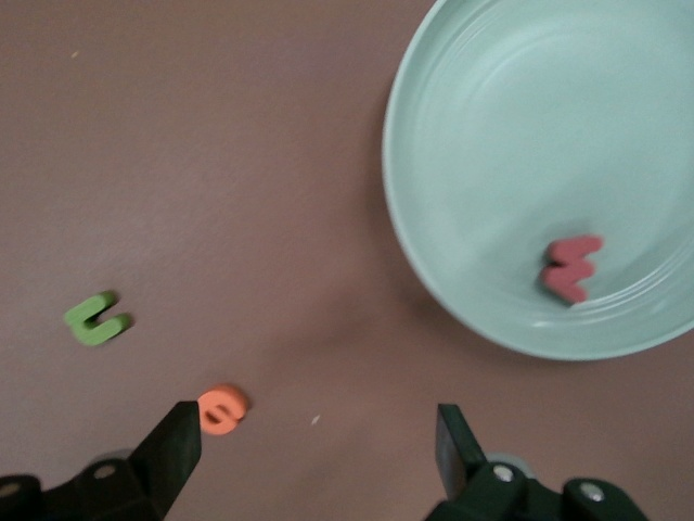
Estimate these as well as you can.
How far is point (303, 253) from me, looking through this camera?

Approx. 22.2 centimetres.

Depth to point (656, 52), please.

Approx. 20.4 centimetres.

how far away is the green plate at pixel (457, 164) from the camera in this shot

Approx. 21.1 centimetres.

